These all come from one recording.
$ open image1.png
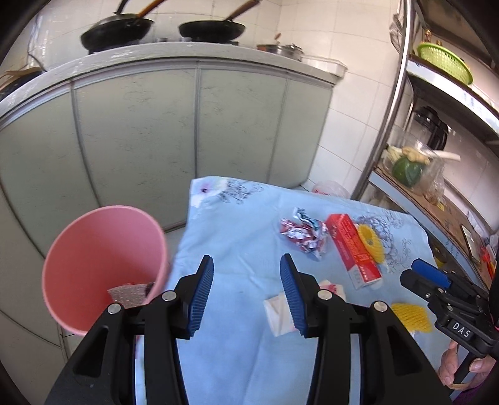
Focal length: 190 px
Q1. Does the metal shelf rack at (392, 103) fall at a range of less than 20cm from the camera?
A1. Nope.

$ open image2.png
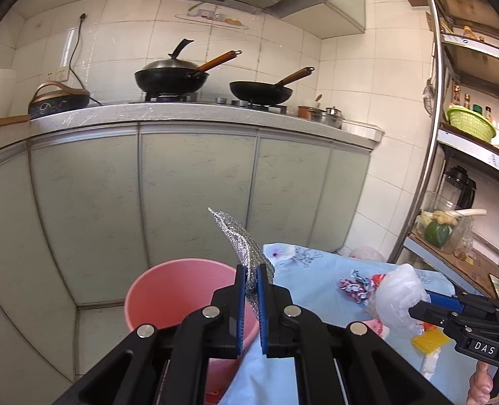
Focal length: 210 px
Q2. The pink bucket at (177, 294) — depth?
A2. ~39.3cm.

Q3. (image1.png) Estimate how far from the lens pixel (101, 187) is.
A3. ~50.8cm.

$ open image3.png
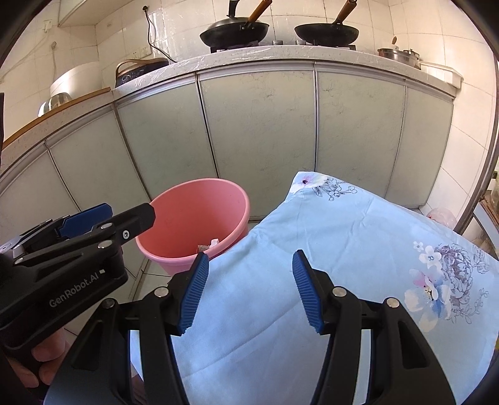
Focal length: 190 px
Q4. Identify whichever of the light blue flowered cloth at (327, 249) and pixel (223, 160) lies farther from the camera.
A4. Pixel (223, 160).

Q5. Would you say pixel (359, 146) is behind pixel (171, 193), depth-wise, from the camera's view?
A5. Yep.

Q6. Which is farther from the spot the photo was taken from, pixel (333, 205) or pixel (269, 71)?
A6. Pixel (269, 71).

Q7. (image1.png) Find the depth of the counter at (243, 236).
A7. ~28.3cm.

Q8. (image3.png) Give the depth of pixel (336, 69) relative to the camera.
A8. ~47.8cm.

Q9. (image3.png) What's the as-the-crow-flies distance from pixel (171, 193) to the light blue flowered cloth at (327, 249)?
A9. ~33.9cm.

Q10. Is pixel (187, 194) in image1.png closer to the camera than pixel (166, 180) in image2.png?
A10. Nope.

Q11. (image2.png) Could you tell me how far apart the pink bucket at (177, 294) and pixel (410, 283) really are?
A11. ~40.7cm.

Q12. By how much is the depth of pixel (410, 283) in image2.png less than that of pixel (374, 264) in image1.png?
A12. 9.7cm.

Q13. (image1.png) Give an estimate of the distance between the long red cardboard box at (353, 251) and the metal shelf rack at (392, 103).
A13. ~46.5cm.

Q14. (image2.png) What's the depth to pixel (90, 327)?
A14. ~54.8cm.

